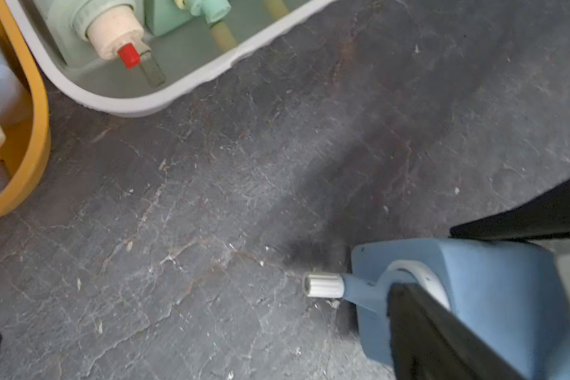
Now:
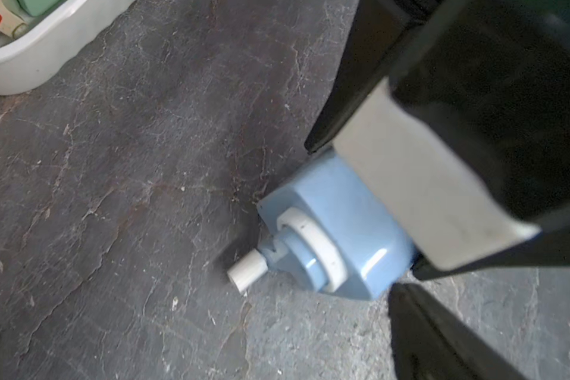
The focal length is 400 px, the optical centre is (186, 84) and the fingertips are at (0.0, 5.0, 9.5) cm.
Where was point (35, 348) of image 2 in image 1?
[95, 375]
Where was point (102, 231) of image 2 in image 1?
[176, 282]
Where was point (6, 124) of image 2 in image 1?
[108, 141]
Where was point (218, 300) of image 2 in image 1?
out of view
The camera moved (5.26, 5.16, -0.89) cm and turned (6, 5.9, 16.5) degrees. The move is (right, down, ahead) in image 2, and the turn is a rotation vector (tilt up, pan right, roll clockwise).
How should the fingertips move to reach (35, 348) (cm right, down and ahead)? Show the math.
Match in image 1: (95, 375)
Lens distortion: small
Corrected for the turn = (95, 375) rotated by (-6, -5.9, -16.5) degrees = (144, 473)
Shift in y = 473 - 348 = 125 px
Pixels from centre = 473 - 84 = 389 px
Depth = (focal length · move down - pixels from centre · move ahead) / shift = (400 · 5.16 - 389 · (-0.89)) / 125 = (2064 - (-346.21)) / 125 = 2410.21 / 125 = 19.3 cm
Right of the camera ≈ -7.3 cm
Down from the camera ≈ 12.0 cm
From the fingertips = (right, down, depth) - fingertips = (-7.3, 12.0, 19.3) - (0.0, 5.0, 9.5) = (-7.3, 7.0, 9.8) cm
Between the fingers? no
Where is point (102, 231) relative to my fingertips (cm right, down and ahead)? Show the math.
Match in image 1: (176, 282)
Lens distortion: small
Corrected for the turn = (176, 282) rotated by (-6, -5.9, -16.5) degrees = (200, 337)
Shift in y = 337 - 231 = 106 px
Pixels from centre = 337 - 84 = 253 px
Depth = (focal length · move down - pixels from centre · move ahead) / shift = (400 · 5.16 - 253 · (-0.89)) / 106 = (2064 - (-225.17)) / 106 = 2289.17 / 106 = 21.6 cm
Right of the camera ≈ -4.5 cm
Down from the camera ≈ 7.4 cm
From the fingertips = (right, down, depth) - fingertips = (-4.5, 7.4, 21.6) - (0.0, 5.0, 9.5) = (-4.5, 2.4, 12.1) cm
Between the fingers? no
